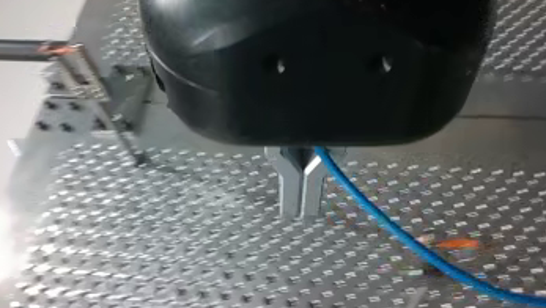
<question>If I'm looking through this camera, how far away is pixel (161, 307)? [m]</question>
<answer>It's 0.424 meters away.</answer>
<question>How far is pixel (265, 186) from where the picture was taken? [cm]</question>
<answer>Approximately 48.6 centimeters.</answer>
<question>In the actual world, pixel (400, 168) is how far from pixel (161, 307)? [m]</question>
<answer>It's about 0.267 meters.</answer>
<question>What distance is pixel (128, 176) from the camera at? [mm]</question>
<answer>Its depth is about 504 millimeters.</answer>
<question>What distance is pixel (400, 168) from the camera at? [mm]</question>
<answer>I'd say 486 millimeters.</answer>
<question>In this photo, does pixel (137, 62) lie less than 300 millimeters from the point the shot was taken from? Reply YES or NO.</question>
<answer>NO</answer>
